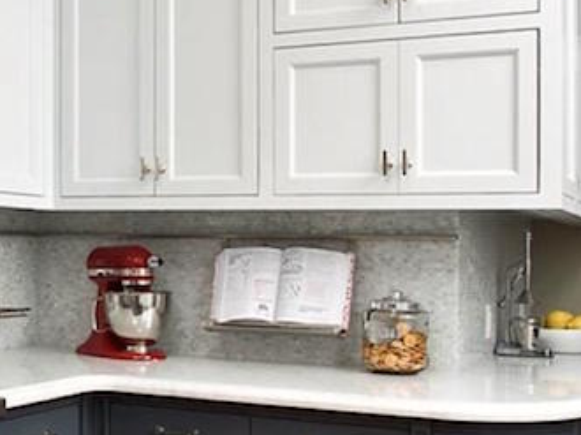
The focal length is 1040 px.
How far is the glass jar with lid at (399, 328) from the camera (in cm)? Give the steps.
Opposite edges: (395, 291), (395, 374)
True size ≈ 23.4 cm
Size in pixels = 374 - 291 = 83 px
Depth = focal length × true size / size in pixels = 1040 × 23.4 / 83 = 293.2 cm
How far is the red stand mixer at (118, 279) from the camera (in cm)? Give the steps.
Opposite edges: (120, 243), (120, 360)
True size ≈ 35.6 cm
Size in pixels = 360 - 243 = 117 px
Depth = focal length × true size / size in pixels = 1040 × 35.6 / 117 = 316.4 cm
